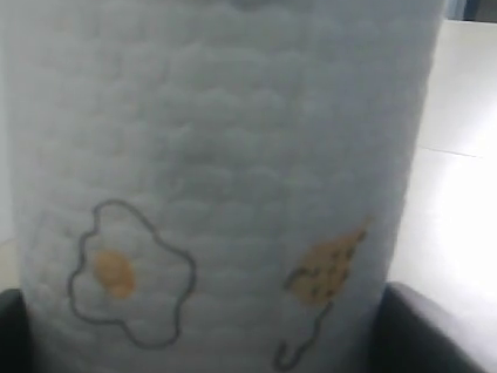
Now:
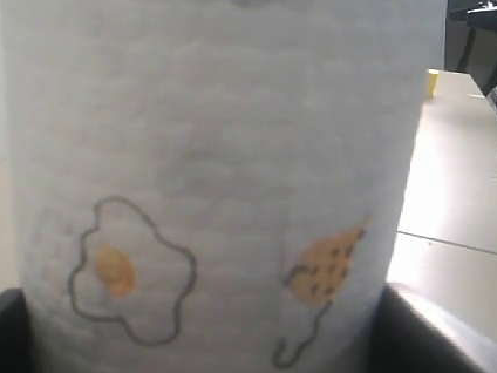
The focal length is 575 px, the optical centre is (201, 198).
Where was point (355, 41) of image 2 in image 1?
moved
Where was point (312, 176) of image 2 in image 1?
moved
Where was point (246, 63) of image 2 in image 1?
moved
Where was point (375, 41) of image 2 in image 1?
moved
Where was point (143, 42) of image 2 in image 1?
moved
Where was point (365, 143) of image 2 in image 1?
moved
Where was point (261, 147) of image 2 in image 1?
moved
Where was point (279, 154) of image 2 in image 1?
moved
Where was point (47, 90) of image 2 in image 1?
moved
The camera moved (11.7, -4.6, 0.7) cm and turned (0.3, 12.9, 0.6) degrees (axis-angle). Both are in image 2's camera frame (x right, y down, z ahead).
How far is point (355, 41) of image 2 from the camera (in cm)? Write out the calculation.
Match in image 1: it moved, so can't triangulate
Estimated depth ≈ 7.2 cm
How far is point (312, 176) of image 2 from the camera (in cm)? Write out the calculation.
Match in image 1: it moved, so can't triangulate
Estimated depth ≈ 7.6 cm
